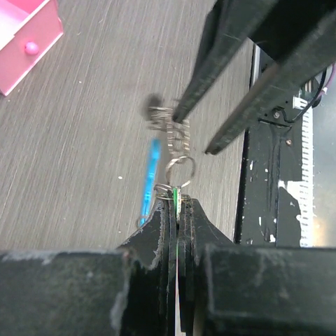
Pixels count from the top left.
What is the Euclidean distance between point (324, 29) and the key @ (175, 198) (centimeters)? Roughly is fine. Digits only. 10
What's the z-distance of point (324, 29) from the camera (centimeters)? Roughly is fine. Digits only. 10
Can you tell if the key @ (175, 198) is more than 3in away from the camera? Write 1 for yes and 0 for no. 1
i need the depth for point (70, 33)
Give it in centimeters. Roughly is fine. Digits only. 48
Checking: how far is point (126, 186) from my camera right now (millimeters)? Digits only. 418
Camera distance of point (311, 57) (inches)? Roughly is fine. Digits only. 4
